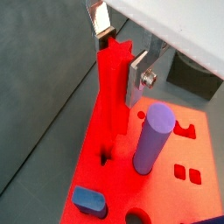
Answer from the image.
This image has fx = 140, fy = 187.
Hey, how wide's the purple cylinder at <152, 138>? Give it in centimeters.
3.0

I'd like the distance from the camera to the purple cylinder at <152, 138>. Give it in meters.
0.156

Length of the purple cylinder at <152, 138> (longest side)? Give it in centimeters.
9.9

